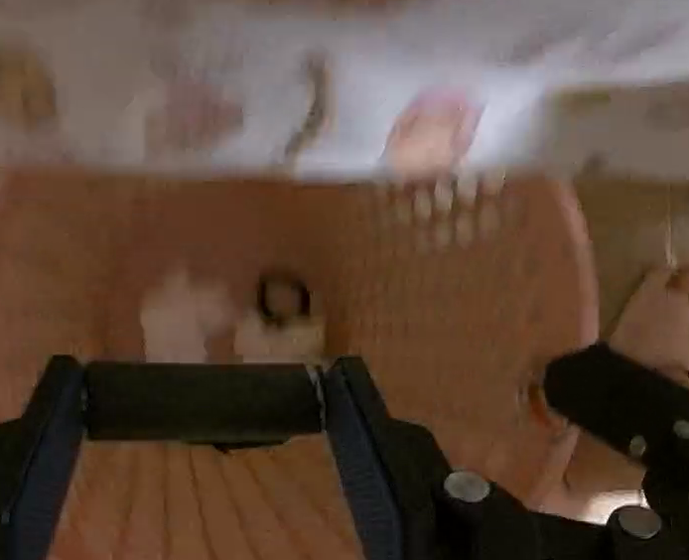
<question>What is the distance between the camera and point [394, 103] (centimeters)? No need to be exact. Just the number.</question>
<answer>13</answer>
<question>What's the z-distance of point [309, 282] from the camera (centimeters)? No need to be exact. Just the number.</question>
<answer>42</answer>
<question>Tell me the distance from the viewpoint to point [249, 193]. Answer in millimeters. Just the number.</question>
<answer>402</answer>
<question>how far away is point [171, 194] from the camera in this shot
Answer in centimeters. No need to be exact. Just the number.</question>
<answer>38</answer>
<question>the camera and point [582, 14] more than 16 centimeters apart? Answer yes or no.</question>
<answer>no</answer>
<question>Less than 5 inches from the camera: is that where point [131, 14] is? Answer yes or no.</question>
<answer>yes</answer>
